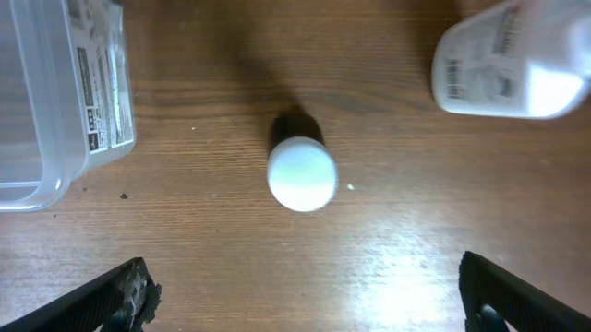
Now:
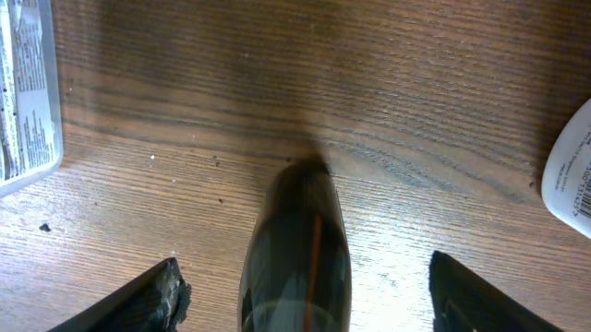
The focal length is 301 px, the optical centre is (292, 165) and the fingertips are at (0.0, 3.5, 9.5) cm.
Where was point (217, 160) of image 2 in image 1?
[235, 121]
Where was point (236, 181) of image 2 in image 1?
[249, 133]
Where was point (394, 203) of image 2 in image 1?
[352, 127]
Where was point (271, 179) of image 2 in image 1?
[271, 127]
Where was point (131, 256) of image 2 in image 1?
[185, 205]
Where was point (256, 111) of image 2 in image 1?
[254, 85]
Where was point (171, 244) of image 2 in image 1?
[212, 189]
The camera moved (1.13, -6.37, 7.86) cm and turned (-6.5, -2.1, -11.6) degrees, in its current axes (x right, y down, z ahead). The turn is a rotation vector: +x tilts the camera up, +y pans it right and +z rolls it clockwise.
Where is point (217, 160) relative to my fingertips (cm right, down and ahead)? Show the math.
Same point in image 1: (235, 121)
Lens distortion: small
Corrected for the turn = (235, 121) rotated by (6.5, 2.1, 11.6) degrees = (259, 76)
Shift in y = 76 - 160 = -84 px
Pixels from centre = 76 - 165 = -89 px
Depth = (focal length * move down - pixels from centre * move ahead) / shift = (301 * (-6.37) - (-89) * 7.86) / (-84) = (-1917.37 - (-699.54)) / (-84) = -1217.83 / (-84) = 14.5 cm
Right of the camera = (x - centre x) * depth / focal length = (217 - 292) * 14.5 / 301 = -3.6 cm
Down from the camera = (y - centre y) * depth / focal length = (160 - 165) * 14.5 / 301 = -0.2 cm
From the fingertips = (right, down, depth) - fingertips = (-3.6, -0.2, 14.5) - (0.0, 3.5, 9.5) = (-3.6, -3.7, 5.0) cm
If I closed now, would that point be between the fingertips? no
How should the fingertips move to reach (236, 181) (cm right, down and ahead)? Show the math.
Same point in image 1: (249, 133)
Lens distortion: small
Corrected for the turn = (249, 133) rotated by (6.5, 2.1, 11.6) degrees = (270, 91)
Shift in y = 91 - 181 = -90 px
Pixels from centre = 91 - 165 = -74 px
Depth = (focal length * move down - pixels from centre * move ahead) / shift = (301 * (-6.37) - (-74) * 7.86) / (-90) = (-1917.37 - (-581.64)) / (-90) = -1335.73 / (-90) = 14.8 cm
Right of the camera = (x - centre x) * depth / focal length = (236 - 292) * 14.8 / 301 = -2.8 cm
Down from the camera = (y - centre y) * depth / focal length = (181 - 165) * 14.8 / 301 = 0.8 cm
From the fingertips = (right, down, depth) - fingertips = (-2.8, 0.8, 14.8) - (0.0, 3.5, 9.5) = (-2.8, -2.7, 5.3) cm
If I closed now, would that point be between the fingertips? no
